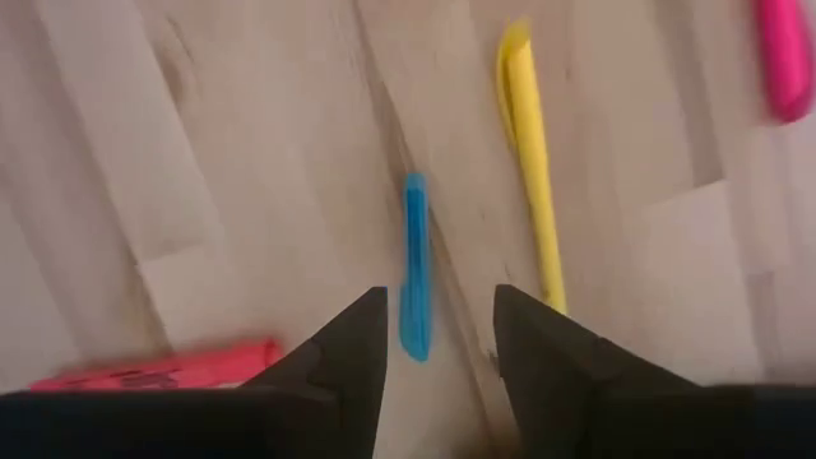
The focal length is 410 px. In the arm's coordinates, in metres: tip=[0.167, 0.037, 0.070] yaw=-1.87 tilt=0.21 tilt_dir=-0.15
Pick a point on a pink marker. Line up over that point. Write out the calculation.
Pink marker: at (786, 45)
Where the gripper would land: (433, 244)
Gap right in the image ≈ 0.147 m
Gap up in the image ≈ 0.087 m
Image right, in the arm's axes = (cos(yaw), sin(yaw)) = (cos(-1.87), sin(-1.87)) = (-0.295, -0.956)
Image up, in the arm's axes = (-sin(yaw), cos(yaw)) = (0.956, -0.295)
Move = gap right × image right + gap up × image up = 0.147 × (-0.295, -0.956) + 0.087 × (0.956, -0.295) = (0.040, -0.166) m
Target = tip + move = (0.167, 0.037) + (0.040, -0.166) = (0.207, -0.129) m
Length of the move = √(0.040² + (-0.166)²) = 0.171 m
Lined up before moving (within 0.02 m)? 0.171 ≥ 0.02, so no
